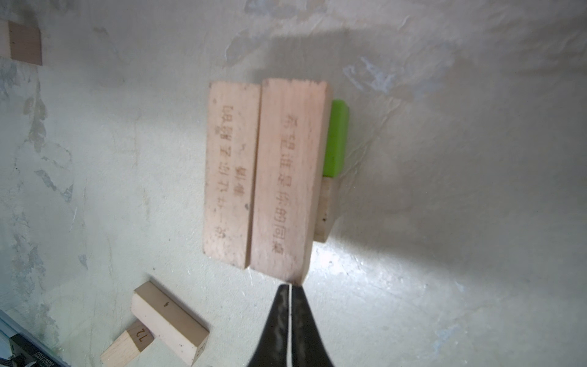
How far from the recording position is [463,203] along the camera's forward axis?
9.8 cm

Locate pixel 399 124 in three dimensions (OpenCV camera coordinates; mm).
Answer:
(54, -26, 102)

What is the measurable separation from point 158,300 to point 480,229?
0.767 feet

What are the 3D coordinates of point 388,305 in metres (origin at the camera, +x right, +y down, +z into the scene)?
(0.056, 0.067, 0.118)

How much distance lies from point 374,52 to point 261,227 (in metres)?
0.094

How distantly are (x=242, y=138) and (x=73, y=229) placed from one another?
0.269 m

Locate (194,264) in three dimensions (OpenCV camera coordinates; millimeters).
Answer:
(-78, 64, 168)

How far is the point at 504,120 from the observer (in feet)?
0.288

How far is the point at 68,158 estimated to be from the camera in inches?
8.20

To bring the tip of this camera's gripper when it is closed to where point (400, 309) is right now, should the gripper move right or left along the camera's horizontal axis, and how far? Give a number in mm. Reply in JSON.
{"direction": "right", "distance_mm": 63}

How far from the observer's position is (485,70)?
3.44 inches

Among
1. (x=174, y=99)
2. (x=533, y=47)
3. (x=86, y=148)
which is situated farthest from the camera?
(x=86, y=148)

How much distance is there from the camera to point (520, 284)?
95mm

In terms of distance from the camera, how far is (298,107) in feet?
0.243

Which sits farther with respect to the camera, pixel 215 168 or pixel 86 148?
pixel 86 148

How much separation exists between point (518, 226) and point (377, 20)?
0.355ft

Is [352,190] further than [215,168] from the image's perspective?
Yes

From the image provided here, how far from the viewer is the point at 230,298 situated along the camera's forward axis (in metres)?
0.160

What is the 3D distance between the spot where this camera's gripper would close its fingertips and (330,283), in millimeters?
44

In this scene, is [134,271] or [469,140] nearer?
[469,140]

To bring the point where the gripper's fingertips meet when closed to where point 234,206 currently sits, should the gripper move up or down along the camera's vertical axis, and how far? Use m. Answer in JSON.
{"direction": "up", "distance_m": 0.040}

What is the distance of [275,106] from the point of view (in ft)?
0.252

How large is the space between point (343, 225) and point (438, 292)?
57mm

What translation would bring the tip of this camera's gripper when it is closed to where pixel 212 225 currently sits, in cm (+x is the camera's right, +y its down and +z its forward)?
(-3.6, -3.1, 0.3)

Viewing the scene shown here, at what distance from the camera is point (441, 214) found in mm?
102

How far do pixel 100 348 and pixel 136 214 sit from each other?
197 mm

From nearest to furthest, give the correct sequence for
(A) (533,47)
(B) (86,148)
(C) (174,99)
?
(A) (533,47), (C) (174,99), (B) (86,148)
